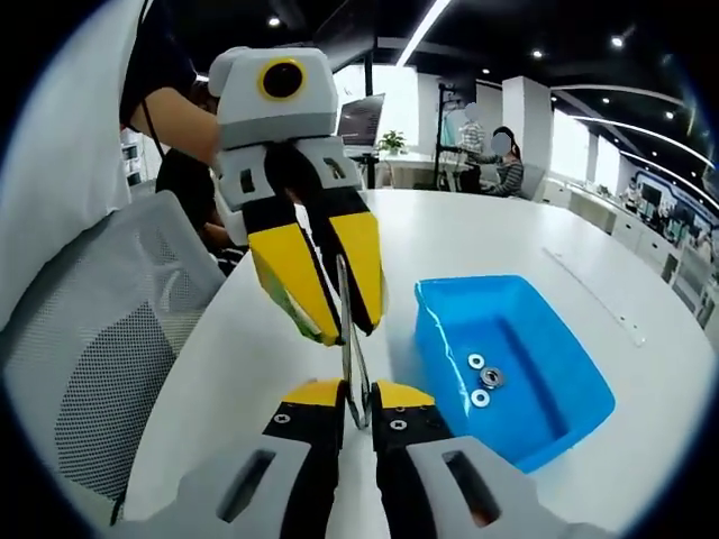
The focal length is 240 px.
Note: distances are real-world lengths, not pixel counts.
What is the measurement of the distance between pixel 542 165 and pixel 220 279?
15.874ft

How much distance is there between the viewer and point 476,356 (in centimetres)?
18.2

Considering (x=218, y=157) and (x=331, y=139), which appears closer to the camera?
(x=218, y=157)

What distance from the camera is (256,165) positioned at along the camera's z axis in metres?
0.112

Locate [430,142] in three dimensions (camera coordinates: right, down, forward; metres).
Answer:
(1.337, -2.526, 3.890)

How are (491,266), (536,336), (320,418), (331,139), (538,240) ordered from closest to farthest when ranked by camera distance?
1. (320,418)
2. (331,139)
3. (536,336)
4. (491,266)
5. (538,240)

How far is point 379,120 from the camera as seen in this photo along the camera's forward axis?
0.738 meters

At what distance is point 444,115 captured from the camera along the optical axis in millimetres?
1583

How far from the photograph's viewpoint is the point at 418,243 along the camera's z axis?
0.392m

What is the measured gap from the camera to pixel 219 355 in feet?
0.617

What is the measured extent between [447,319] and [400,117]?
15.197ft

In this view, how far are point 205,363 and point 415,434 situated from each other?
202 millimetres

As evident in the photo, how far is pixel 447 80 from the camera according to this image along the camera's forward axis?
1.383m

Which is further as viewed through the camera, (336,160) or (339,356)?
(339,356)

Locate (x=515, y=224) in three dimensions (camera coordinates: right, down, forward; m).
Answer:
(0.394, -0.128, 0.504)

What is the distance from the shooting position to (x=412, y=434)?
6.4cm

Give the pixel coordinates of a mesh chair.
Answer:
(102, 372)

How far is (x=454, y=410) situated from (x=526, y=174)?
2413 millimetres
